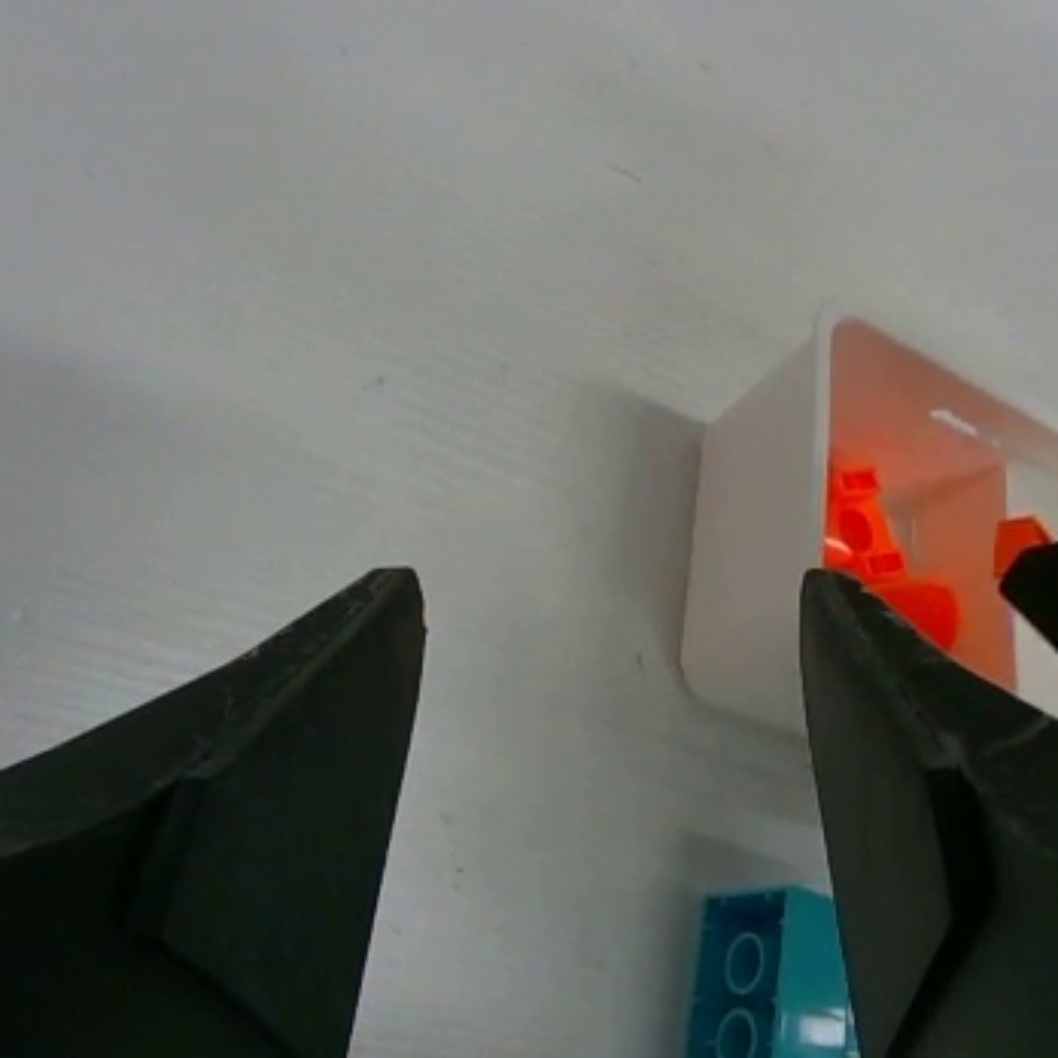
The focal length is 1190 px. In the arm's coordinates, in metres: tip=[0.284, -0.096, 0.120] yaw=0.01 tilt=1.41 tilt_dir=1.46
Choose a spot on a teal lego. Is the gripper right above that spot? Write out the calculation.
Teal lego: pixel (758, 1026)
Where the gripper would land: (305, 775)
Error right in the image ≈ 0.096 m
Error up in the image ≈ -0.045 m
Image right, in the arm's axes = (cos(yaw), sin(yaw)) = (cos(0.01), sin(0.01)) = (1.000, 0.010)
Image up, in the arm's axes = (-sin(yaw), cos(yaw)) = (-0.010, 1.000)
Move = error right * image right + error up * image up = 0.096 * (1.000, 0.010) + (-0.045) * (-0.010, 1.000) = (0.096, -0.044) m
Target = tip + move = (0.284, -0.096) + (0.096, -0.044) = (0.380, -0.140) m
Length of the move = sqrt(0.096^2 + (-0.044)^2) = 0.106 m
Lined up (within 0.02 m)? 0.106 >= 0.02, so no
